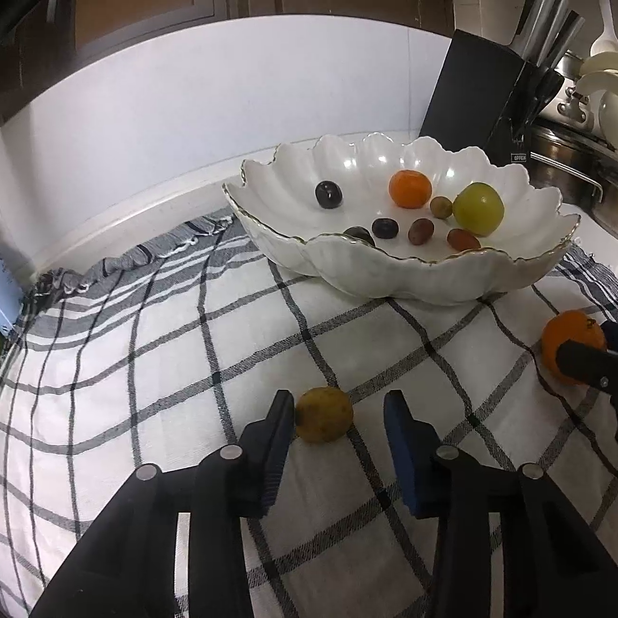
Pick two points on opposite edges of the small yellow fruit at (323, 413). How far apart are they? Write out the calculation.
Actual size ≈ 2.6 cm
Opposite edges: (323, 386), (325, 443)
Size in pixels = √((325 - 323)² + (443 - 386)²) = 57 px
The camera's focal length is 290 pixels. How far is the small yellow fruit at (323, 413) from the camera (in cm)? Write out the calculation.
Depth = focal length × actual size / size in pixels = 290 × 2.6 / 57 = 13.2 cm
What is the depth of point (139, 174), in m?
0.25
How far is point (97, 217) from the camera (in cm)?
24.3
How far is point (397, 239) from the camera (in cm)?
23.6
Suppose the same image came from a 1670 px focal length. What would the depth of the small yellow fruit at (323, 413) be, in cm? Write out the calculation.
Depth = focal length × actual size / size in pixels = 1670 × 2.6 / 57 = 76.2 cm
